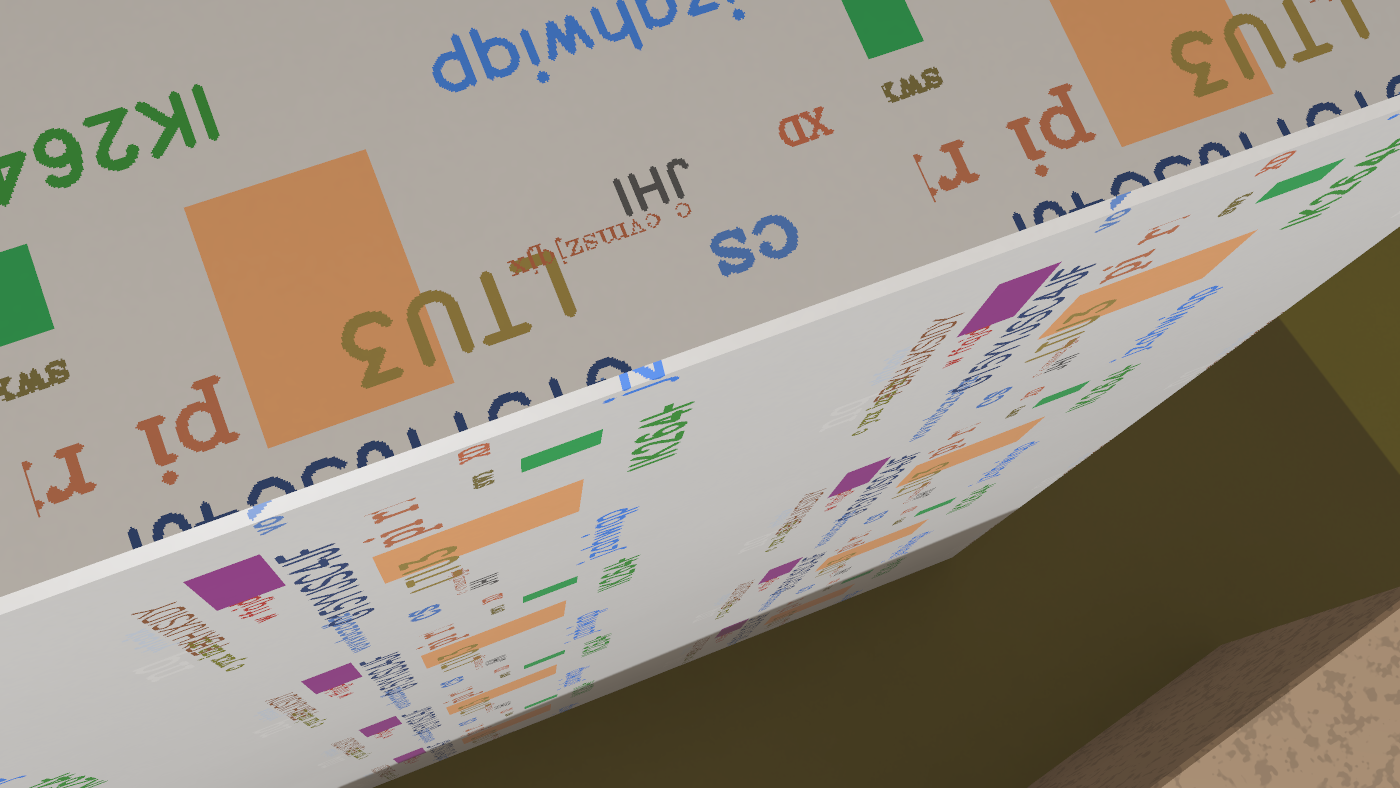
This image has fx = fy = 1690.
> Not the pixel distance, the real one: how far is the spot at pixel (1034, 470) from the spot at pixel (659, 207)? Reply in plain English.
It's about 14.7 cm.
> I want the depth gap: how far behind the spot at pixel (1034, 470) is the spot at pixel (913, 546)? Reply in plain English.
My estimate is 3.8 cm.
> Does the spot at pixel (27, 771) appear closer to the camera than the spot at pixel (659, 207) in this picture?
Nope
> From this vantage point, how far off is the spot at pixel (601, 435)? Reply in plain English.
The spot at pixel (601, 435) sits about 11.5 cm away.
